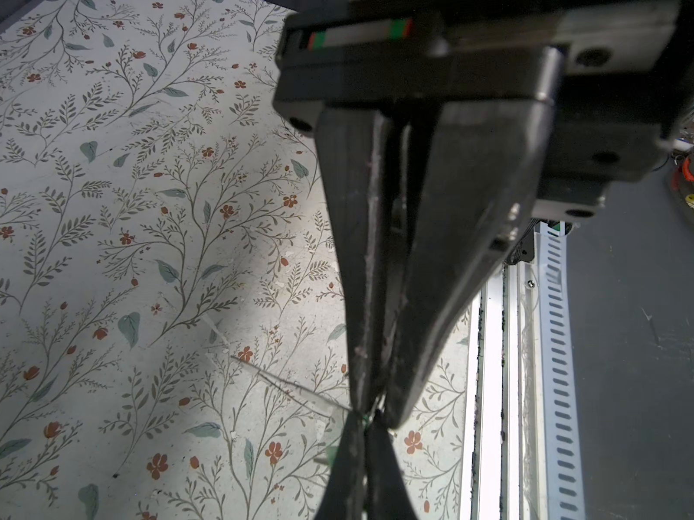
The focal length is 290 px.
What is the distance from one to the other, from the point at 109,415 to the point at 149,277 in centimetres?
12.2

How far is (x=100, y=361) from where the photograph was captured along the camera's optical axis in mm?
287

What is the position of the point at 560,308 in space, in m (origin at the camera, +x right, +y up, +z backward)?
(0.273, -0.058, -0.357)

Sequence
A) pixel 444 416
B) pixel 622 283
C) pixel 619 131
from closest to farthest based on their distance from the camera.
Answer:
pixel 619 131 < pixel 444 416 < pixel 622 283

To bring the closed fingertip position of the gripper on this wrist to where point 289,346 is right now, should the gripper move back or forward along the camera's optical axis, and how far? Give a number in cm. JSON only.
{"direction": "forward", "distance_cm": 21.5}

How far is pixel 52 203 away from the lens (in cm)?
34.4

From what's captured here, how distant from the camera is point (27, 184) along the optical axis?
1.147 ft

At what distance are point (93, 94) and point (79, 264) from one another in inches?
9.34

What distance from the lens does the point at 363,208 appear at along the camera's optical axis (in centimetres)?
7.4

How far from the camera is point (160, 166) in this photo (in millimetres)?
378

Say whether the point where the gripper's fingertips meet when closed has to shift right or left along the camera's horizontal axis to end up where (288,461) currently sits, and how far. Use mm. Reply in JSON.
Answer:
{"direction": "left", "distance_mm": 57}

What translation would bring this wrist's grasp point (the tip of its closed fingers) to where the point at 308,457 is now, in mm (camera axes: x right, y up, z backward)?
(-40, -120, -178)

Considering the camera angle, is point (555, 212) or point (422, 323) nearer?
point (422, 323)

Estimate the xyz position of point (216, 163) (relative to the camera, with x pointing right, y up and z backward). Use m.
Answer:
(-0.168, 0.117, -0.389)

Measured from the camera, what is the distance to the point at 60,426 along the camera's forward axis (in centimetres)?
26.5

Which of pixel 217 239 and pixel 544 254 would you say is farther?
pixel 544 254

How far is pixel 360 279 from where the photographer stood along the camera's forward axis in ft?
0.25

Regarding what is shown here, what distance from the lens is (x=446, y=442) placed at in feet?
0.95

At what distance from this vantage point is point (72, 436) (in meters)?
0.26

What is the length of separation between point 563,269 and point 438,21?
42.4cm

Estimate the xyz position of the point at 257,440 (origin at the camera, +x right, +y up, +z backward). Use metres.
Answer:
(-0.081, -0.156, -0.274)

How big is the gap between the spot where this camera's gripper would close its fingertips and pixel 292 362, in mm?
223

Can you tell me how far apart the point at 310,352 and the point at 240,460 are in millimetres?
105

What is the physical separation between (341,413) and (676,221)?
1.947 ft

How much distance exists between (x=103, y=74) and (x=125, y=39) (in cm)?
7.5

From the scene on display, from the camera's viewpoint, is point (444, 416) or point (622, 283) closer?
point (444, 416)

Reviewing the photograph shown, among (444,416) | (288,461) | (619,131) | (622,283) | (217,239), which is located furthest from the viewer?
(622,283)
